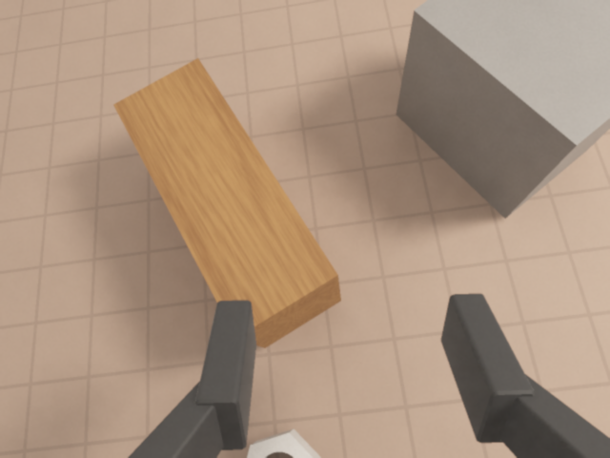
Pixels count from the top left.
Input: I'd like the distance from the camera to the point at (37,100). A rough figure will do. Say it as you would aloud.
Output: Twenty-four centimetres
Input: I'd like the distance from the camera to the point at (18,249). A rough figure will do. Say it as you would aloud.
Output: Twenty-one centimetres
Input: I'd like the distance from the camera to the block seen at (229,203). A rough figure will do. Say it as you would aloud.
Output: Fifteen centimetres
